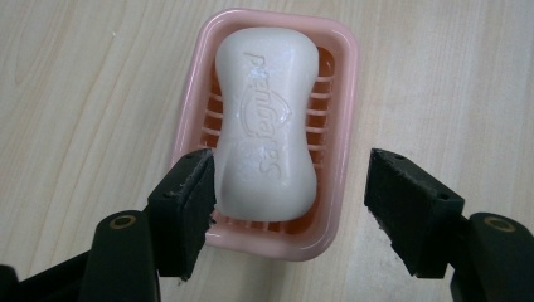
the soap bar len: 8.7 centimetres
distance from camera to the soap bar: 12.1 centimetres
the soap bar width (real): 3.6 centimetres
